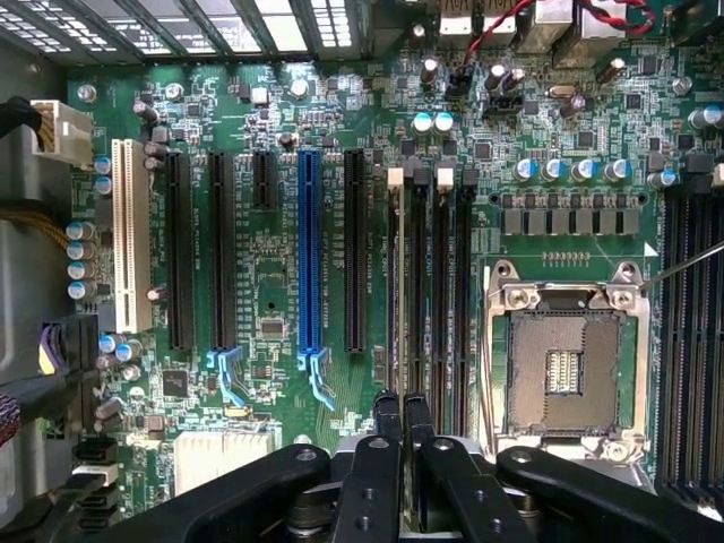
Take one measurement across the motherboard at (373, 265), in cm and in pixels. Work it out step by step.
Real span ≈ 27.2 cm
Edges: (69, 289), (664, 243)
Span in pixels = √((664 − 69)² + (289 − 243)²) = 597 px
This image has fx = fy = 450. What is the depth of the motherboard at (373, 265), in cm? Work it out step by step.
Depth = focal length × real span ÷ span in pixels = 450 × 27.2 ÷ 597 = 20.5 cm
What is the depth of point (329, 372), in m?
0.21
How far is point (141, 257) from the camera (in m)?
0.20
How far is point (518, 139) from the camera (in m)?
0.20
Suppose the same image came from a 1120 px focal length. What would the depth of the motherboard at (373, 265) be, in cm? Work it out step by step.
Depth = focal length × real span ÷ span in pixels = 1120 × 27.2 ÷ 597 = 51.0 cm
